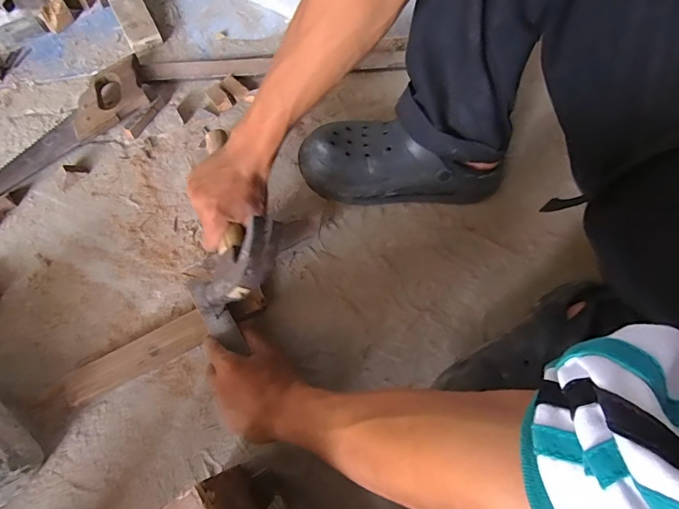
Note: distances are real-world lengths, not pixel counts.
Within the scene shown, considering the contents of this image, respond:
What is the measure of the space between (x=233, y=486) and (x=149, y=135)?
492 millimetres

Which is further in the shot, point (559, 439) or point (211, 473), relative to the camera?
point (211, 473)

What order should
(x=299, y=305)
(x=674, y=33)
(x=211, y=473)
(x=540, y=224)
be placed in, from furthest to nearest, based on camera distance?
1. (x=540, y=224)
2. (x=299, y=305)
3. (x=211, y=473)
4. (x=674, y=33)

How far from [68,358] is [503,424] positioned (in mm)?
485

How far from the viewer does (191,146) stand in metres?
0.598

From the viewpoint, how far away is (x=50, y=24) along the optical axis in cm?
63.7

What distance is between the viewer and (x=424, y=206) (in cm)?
58.8

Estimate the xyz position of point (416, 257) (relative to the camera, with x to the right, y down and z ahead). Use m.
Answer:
(0.099, 0.004, 0.554)

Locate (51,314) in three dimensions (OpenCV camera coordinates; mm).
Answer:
(-358, 75, 488)

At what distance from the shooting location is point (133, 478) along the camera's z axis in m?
0.430

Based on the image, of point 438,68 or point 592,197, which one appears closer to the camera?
point 592,197

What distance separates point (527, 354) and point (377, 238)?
22.5 centimetres

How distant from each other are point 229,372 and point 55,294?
27.5 centimetres

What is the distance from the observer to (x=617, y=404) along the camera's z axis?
14.6 centimetres

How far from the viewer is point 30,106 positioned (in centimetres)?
60.2

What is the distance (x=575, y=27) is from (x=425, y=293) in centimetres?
30.9

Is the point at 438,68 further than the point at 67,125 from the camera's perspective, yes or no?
No

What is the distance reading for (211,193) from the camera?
0.420 metres

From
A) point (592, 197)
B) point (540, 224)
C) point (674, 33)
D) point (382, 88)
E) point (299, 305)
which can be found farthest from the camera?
point (382, 88)

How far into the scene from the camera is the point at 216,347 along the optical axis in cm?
43.5

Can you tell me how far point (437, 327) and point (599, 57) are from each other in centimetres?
31.6

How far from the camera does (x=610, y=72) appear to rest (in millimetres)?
372

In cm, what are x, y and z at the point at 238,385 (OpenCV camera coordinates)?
(-9.9, 12.9, 40.0)
